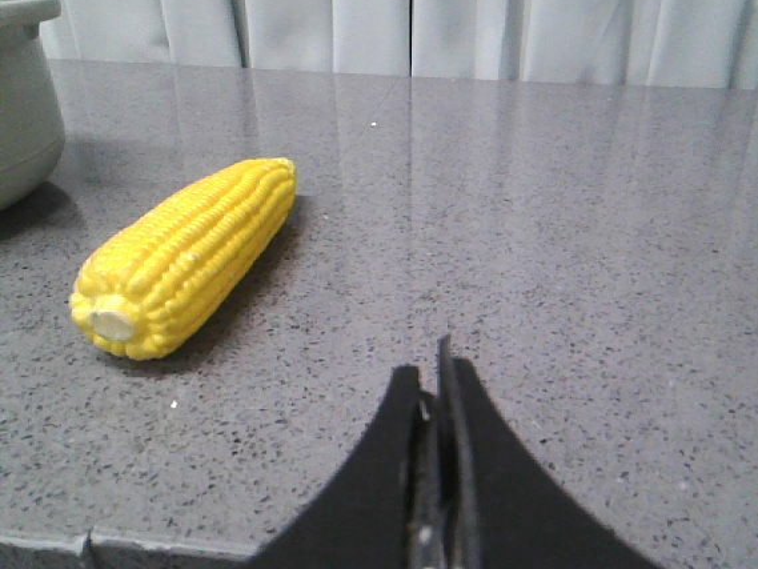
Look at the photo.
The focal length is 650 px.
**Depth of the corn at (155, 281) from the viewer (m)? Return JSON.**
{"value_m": 0.247}

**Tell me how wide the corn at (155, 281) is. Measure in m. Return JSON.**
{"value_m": 0.048}

